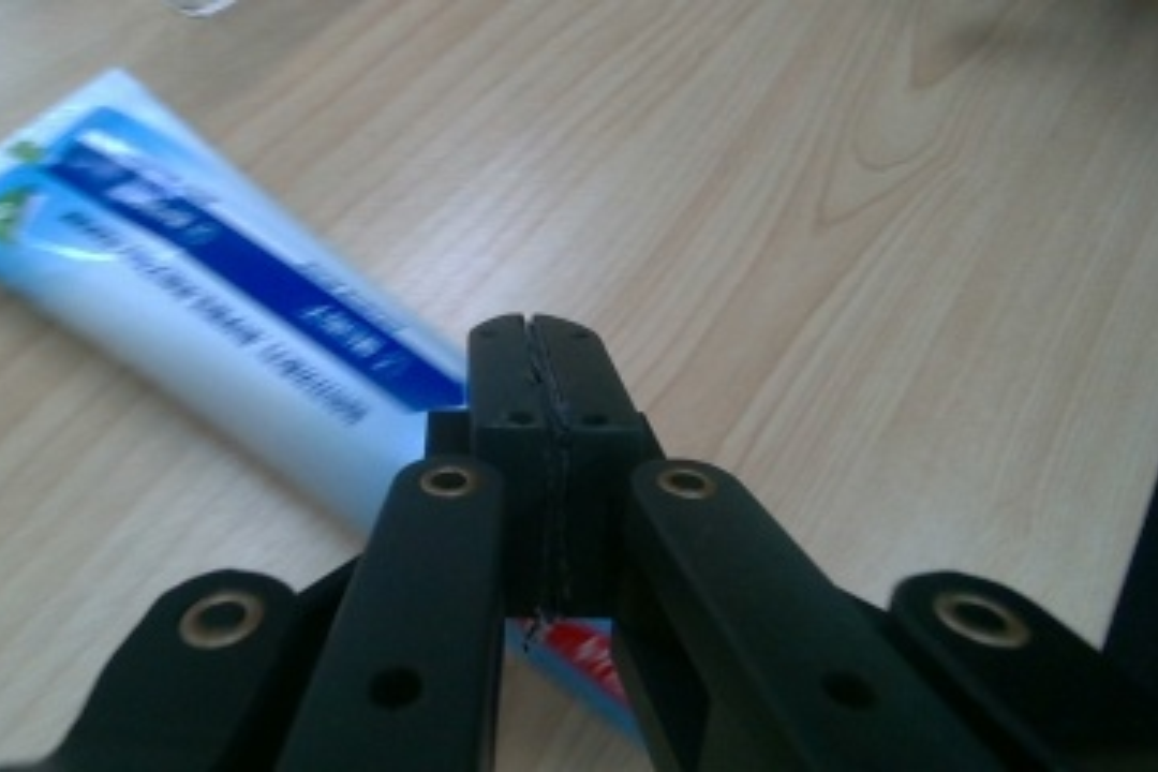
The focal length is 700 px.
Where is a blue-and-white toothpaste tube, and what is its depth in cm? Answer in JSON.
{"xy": [204, 323], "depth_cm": 12.4}
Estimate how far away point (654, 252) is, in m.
0.177
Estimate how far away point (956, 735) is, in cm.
4.7
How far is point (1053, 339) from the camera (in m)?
0.183
